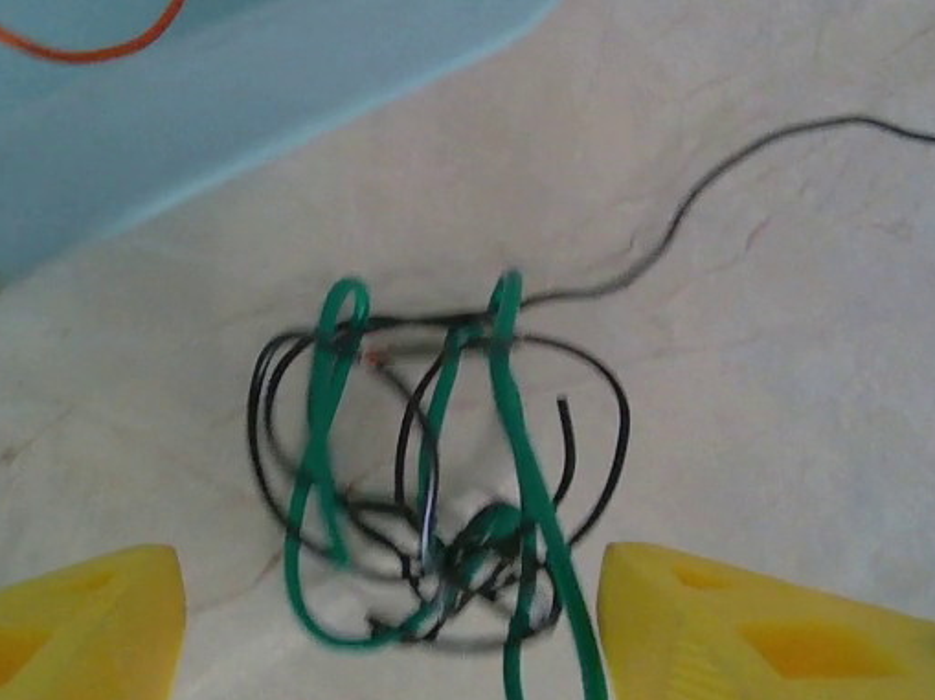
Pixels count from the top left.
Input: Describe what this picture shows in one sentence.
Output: A tangle of green and black cords lies on a pale surface between two yellow gripper fingers, with part of a light blue object and an orange strand at the top left.
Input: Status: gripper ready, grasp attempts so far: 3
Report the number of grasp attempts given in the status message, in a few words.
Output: 3 attempts
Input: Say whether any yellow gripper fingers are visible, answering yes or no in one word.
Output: Yes
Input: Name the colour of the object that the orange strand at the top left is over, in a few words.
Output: light blue
